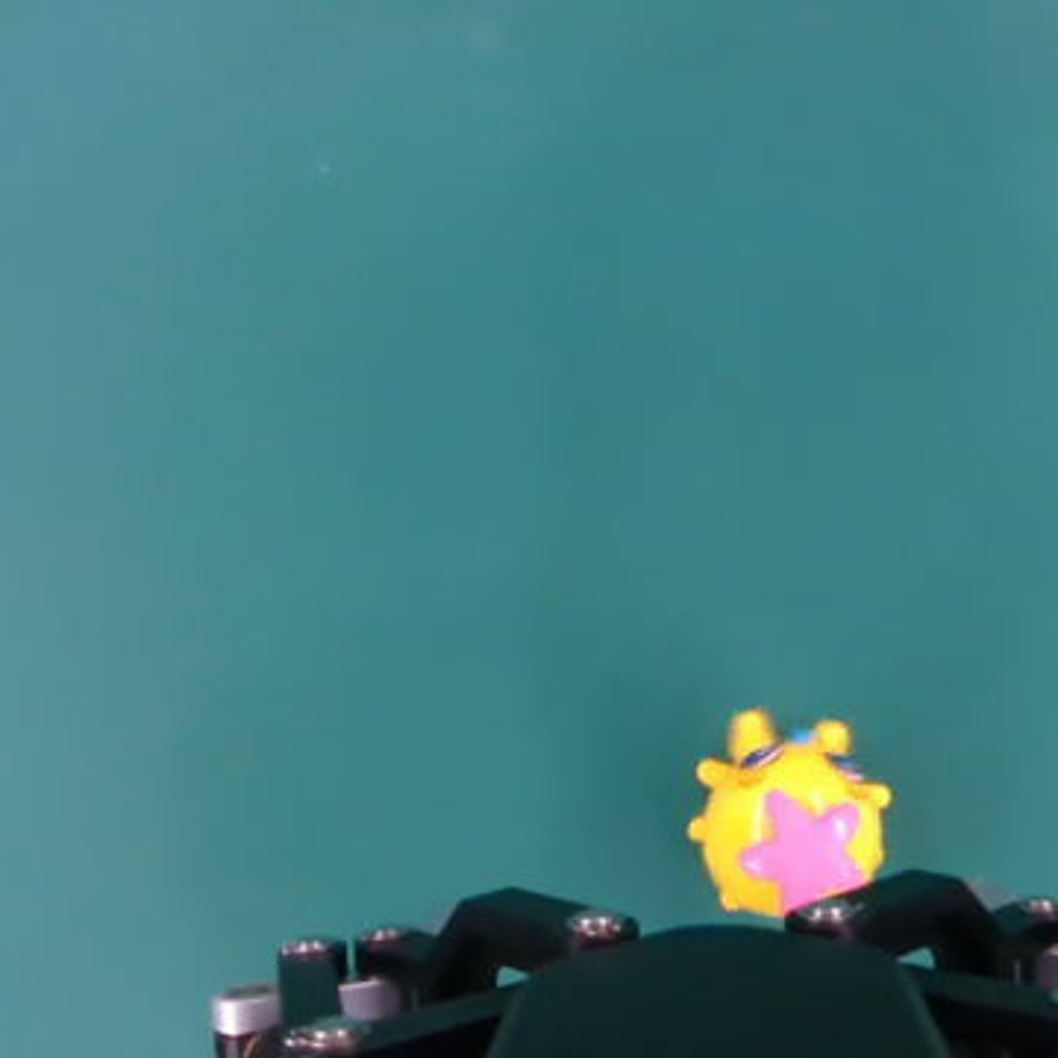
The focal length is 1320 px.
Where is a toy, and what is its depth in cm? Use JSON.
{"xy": [789, 824], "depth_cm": 36.2}
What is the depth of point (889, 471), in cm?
40.7
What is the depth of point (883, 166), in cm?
41.3
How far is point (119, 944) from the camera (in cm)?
39.6
